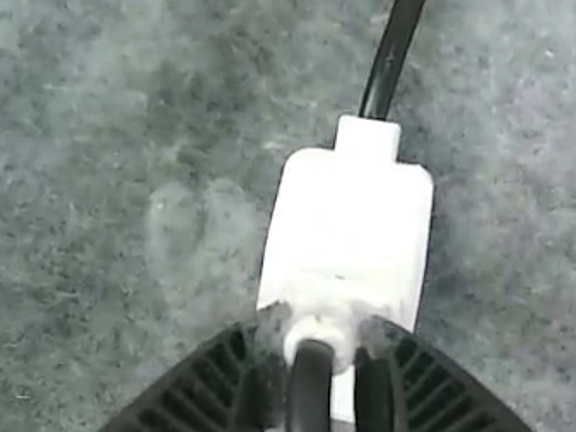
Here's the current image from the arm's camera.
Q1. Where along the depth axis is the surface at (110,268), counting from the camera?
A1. ~0.167 metres

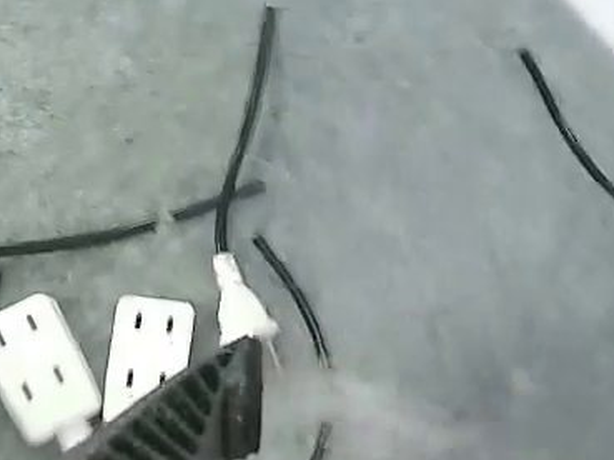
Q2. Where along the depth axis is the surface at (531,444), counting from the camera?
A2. ~0.340 metres

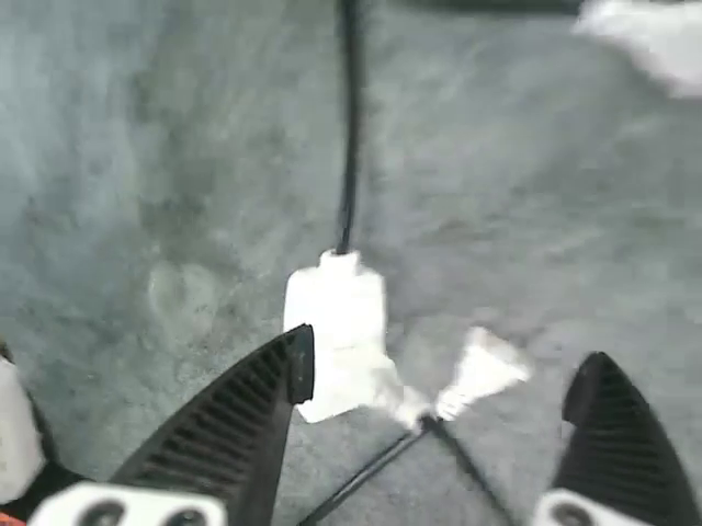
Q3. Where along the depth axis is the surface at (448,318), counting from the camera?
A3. ~0.176 metres

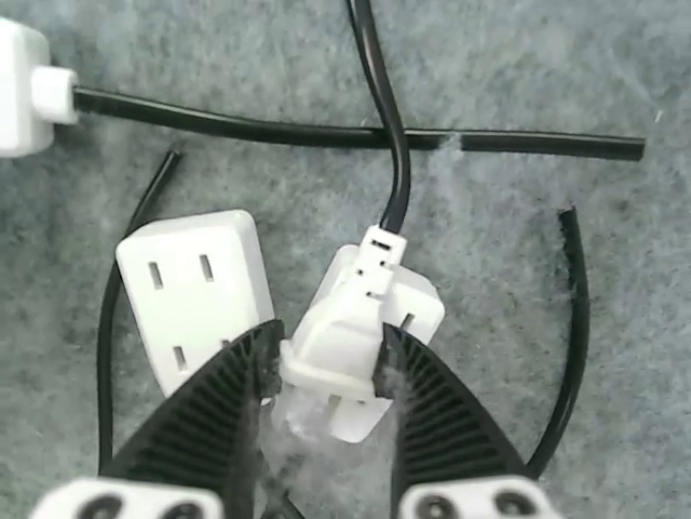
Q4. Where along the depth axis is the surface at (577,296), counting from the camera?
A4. ~0.125 metres

